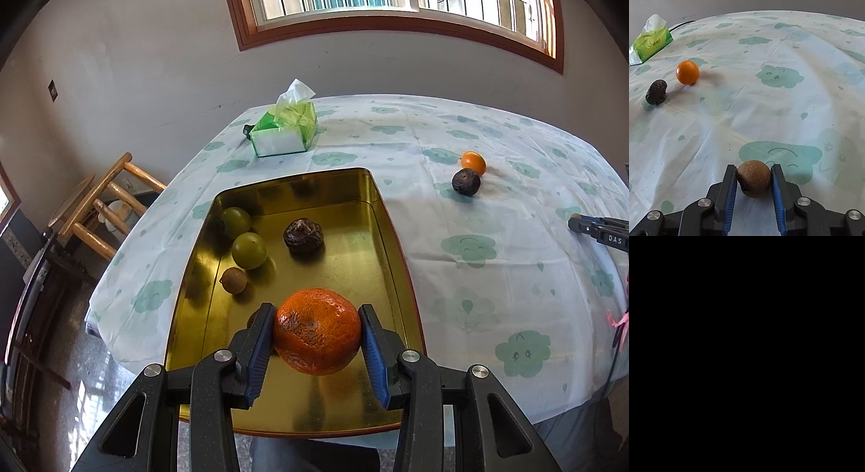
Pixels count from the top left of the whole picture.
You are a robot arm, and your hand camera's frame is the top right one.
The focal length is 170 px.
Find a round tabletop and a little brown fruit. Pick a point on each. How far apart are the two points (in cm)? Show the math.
Round tabletop: pixel (809, 77), depth ≈ 19.5 cm
Little brown fruit: pixel (754, 178), depth ≈ 10.7 cm
Gap in the image plane ≈ 11.7 cm
Depth gap = 19.5 - 10.7 = 8.8 cm
Straight-line distance = sqrt(gap in the image plane^2 + depth gap^2) = sqrt(11.7^2 + 8.8^2) = 14.6 cm
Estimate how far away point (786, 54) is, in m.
0.244
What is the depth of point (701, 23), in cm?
51.4
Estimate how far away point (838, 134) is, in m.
0.137
